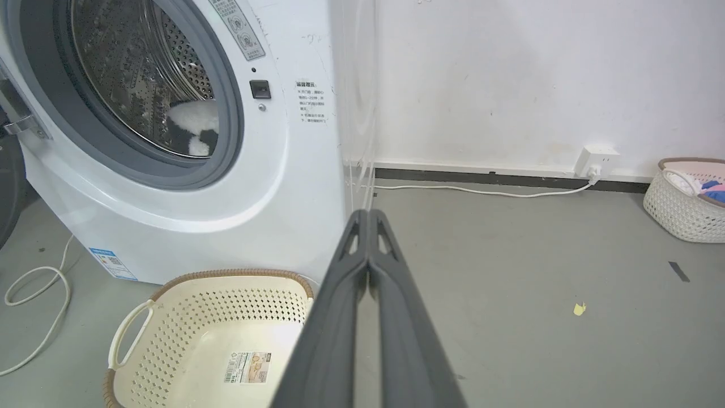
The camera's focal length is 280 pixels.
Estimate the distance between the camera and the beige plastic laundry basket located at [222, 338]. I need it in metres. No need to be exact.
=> 0.57 m
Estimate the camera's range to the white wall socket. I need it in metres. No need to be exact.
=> 0.81 m
